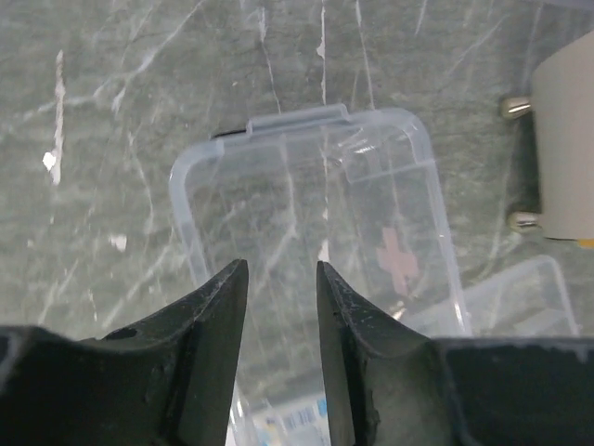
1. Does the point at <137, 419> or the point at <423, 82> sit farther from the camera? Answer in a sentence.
Ranking the point at <137, 419> and the point at <423, 82> by depth, the farther comes out as the point at <423, 82>.
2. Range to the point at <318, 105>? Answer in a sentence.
The point at <318, 105> appears at a camera distance of 34.4 cm.
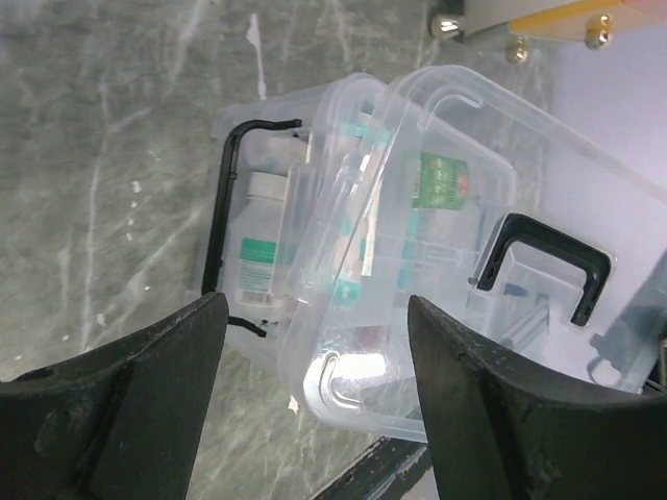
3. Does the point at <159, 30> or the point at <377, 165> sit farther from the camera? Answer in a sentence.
Ranking the point at <159, 30> and the point at <377, 165> by depth, the farther comes out as the point at <159, 30>.
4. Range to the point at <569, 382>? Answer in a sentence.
The point at <569, 382> appears at a camera distance of 7.3 cm.
